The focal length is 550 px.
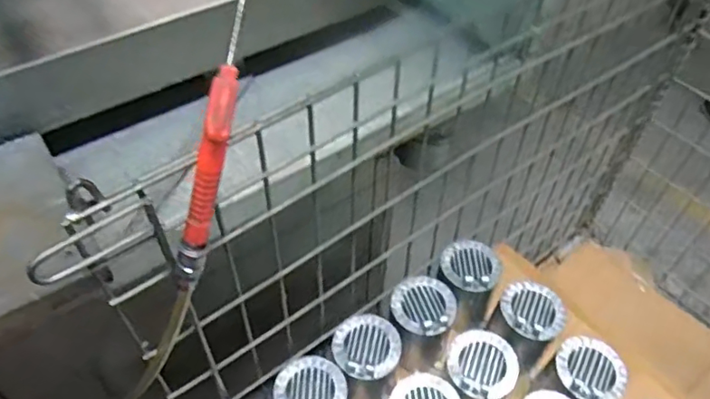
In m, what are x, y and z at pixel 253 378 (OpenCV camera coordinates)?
(-0.128, 0.225, 0.696)

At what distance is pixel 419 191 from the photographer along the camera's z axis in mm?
671

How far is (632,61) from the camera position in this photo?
0.831 m

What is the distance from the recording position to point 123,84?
0.598 m

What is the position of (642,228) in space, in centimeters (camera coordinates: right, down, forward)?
(63.2, 6.5, 121.6)

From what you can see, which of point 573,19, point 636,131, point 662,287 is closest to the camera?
point 573,19

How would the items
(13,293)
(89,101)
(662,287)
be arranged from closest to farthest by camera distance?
(13,293) < (89,101) < (662,287)

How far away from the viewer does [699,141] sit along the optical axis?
1011 millimetres

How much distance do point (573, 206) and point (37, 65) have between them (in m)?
0.970

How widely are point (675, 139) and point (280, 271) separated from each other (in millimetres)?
847

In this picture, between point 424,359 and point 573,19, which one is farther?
point 424,359

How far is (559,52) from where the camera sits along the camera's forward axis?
67.8cm

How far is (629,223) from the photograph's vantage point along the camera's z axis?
123.5 cm

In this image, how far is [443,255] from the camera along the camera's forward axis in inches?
31.60

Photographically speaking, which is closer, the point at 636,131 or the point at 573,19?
the point at 573,19

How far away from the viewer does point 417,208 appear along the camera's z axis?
696 mm

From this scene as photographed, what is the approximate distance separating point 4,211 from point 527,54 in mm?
559

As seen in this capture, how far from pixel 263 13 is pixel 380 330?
0.424m

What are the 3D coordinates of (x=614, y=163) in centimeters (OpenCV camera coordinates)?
(53.9, -7.4, 114.9)

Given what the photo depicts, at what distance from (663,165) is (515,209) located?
14.88 inches

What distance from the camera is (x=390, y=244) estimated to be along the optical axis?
0.708 m

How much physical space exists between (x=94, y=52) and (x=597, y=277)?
112.4cm

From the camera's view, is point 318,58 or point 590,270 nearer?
point 318,58
